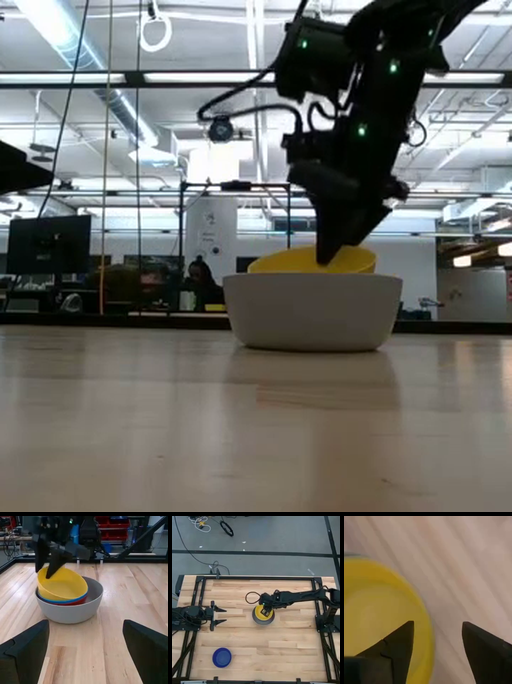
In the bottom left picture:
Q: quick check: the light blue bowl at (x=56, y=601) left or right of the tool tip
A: left
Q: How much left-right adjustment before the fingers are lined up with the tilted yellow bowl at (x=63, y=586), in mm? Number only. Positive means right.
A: -36
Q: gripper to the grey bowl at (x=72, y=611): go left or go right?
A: left
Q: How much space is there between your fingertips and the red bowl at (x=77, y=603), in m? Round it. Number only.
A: 0.21
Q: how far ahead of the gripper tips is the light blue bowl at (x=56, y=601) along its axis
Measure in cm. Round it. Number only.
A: 20
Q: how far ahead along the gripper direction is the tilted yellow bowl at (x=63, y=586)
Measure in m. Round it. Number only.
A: 0.27
